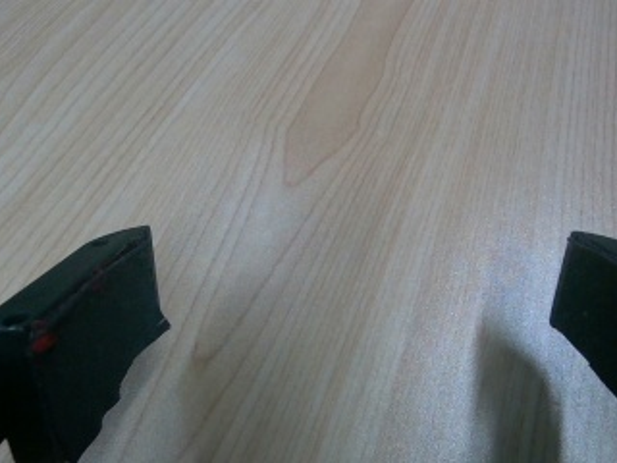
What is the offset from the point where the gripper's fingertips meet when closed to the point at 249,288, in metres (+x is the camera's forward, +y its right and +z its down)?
(0.000, -0.028, 0.009)

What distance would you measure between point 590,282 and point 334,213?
6.7cm

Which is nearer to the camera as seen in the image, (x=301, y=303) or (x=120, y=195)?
(x=301, y=303)

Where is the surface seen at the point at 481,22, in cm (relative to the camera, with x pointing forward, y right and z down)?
(16.9, 7.1, -8.6)

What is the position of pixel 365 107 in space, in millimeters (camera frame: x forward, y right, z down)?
(147, 20, -44)

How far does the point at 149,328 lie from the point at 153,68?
0.12 meters

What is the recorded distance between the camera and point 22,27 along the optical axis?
0.610ft

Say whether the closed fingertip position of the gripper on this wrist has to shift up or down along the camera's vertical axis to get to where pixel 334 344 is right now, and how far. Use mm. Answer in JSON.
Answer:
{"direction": "down", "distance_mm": 21}

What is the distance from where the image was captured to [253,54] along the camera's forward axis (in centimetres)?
16.6

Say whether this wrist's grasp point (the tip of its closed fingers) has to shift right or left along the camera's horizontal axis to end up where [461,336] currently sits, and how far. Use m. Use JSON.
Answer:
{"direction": "right", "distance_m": 0.026}

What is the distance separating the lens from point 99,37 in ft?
0.58

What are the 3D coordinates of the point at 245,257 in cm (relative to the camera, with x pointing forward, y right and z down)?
(11.8, -1.8, 0.7)

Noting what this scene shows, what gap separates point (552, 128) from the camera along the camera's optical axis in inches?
5.40

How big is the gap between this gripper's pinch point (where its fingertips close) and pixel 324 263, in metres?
0.009

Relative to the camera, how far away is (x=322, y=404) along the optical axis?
96 millimetres

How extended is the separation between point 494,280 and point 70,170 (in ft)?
0.45

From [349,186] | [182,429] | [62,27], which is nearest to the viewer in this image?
[182,429]

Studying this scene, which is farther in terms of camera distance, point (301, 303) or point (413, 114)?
point (413, 114)

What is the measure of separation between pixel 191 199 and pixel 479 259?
8.6 cm

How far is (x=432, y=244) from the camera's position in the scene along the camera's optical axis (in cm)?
11.7

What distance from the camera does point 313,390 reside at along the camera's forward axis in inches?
3.86

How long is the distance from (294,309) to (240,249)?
0.95 inches

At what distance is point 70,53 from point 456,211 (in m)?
0.17

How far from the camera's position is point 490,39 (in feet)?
0.54

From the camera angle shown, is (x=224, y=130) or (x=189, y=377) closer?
(x=189, y=377)

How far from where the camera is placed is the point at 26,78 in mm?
167

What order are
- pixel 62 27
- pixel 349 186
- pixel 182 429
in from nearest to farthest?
1. pixel 182 429
2. pixel 349 186
3. pixel 62 27
